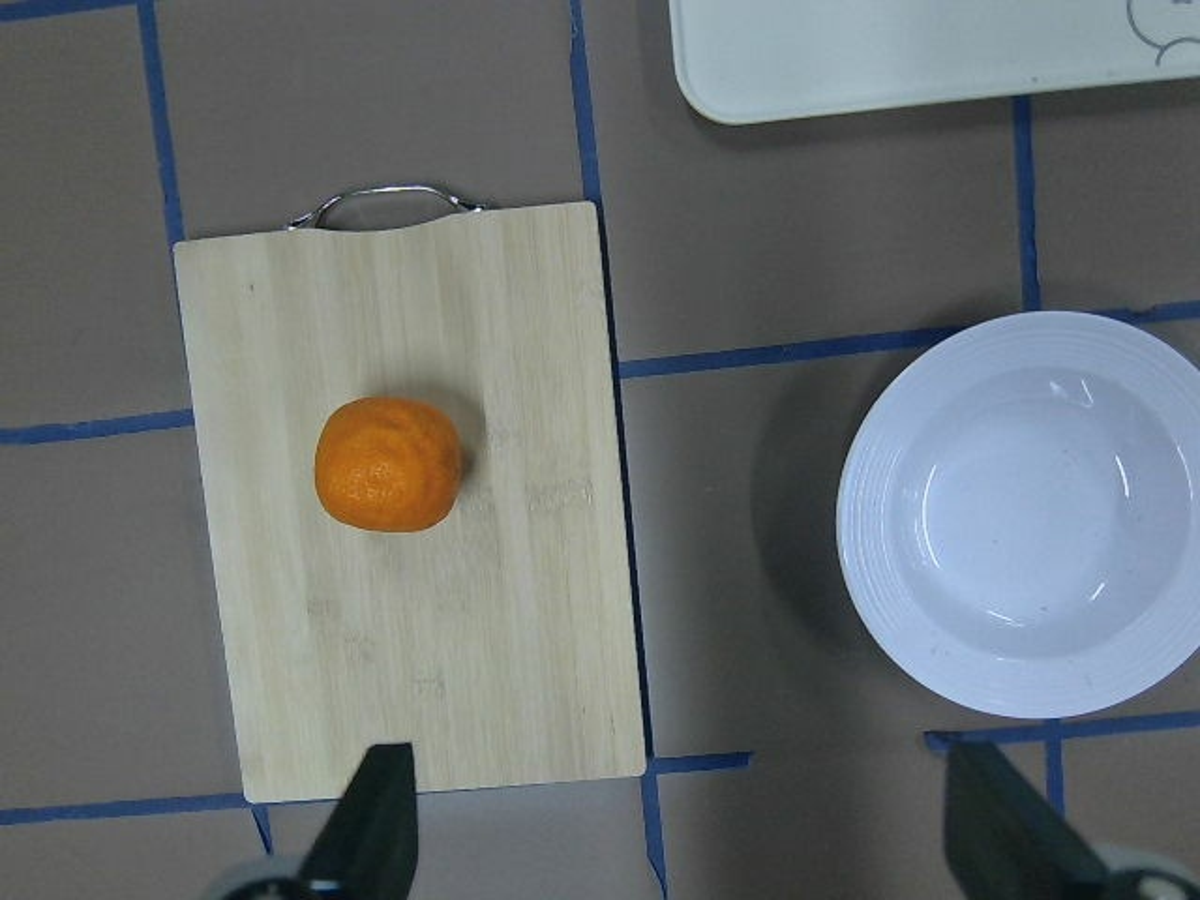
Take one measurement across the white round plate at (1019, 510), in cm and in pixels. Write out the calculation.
Physical span ≈ 22.1 cm
Opposite edges: (1018, 315), (1018, 717)
Apparent span = 717 - 315 = 402 px
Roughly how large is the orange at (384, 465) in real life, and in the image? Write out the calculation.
Physical span ≈ 7.3 cm
Opposite edges: (315, 465), (460, 465)
Apparent span = 460 - 315 = 145 px
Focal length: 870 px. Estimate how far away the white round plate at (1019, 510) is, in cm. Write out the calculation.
Distance = focal length * physical span / apparent span = 870 * 22.1 / 402 = 47.8 cm
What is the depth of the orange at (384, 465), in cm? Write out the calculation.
Distance = focal length * physical span / apparent span = 870 * 7.3 / 145 = 43.8 cm
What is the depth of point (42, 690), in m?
0.526
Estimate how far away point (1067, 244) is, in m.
0.485
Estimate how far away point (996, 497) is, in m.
0.496
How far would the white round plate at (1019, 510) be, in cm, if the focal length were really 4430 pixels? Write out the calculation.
Distance = focal length * physical span / apparent span = 4430 * 22.1 / 402 = 243.5 cm
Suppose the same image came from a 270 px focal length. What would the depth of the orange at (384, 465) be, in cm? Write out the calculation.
Distance = focal length * physical span / apparent span = 270 * 7.3 / 145 = 13.6 cm
